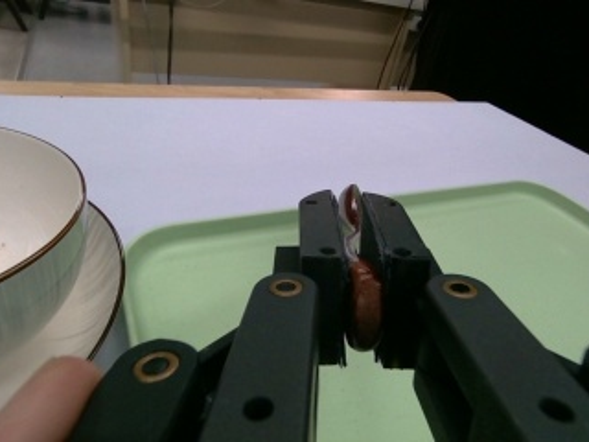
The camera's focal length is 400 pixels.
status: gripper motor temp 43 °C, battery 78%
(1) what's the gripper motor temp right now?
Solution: 43 °C
(2) I'd like the distance from the camera to the surface at [254, 43]. In centimeters, please.
Solution: 154.8
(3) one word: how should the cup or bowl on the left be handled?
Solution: Gently
(4) Depth of the spot at [361, 299] from the viewer? In centimeters, please.
Solution: 8.3
(5) Please report the distance between the lens and the surface at [181, 223]. In centimeters, please.
Solution: 23.5
(6) Determine the distance from the spot at [361, 299] to the surface at [181, 223]. In centimeters, please.
Solution: 17.2
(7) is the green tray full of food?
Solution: No, it looks empty.
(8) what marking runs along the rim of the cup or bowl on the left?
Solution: A thin dark brown line runs around its rim.
